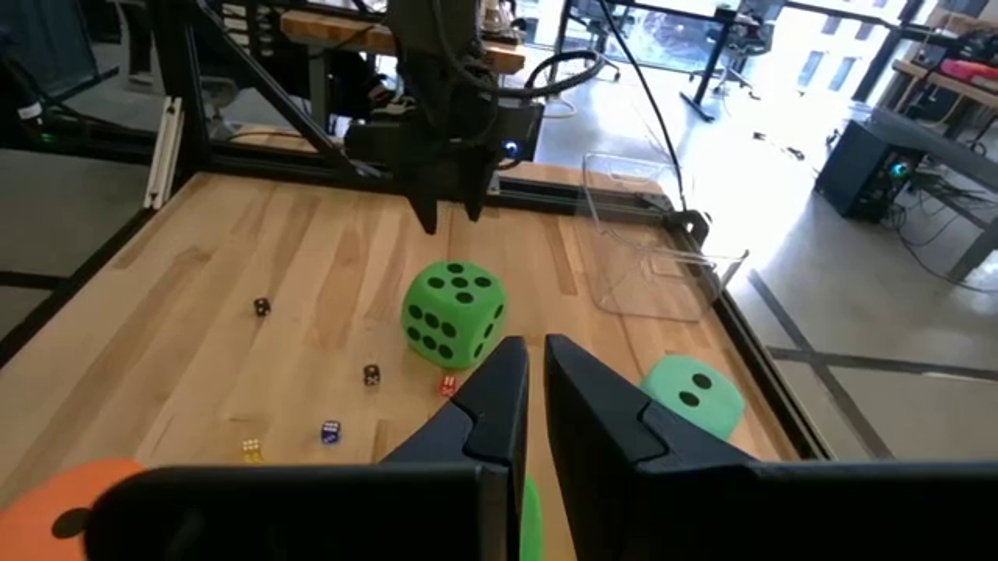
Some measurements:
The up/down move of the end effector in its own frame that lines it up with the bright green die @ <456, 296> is 5.1 inches down.
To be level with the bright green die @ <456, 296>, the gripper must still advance 13.6 inches.
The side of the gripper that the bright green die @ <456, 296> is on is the left.
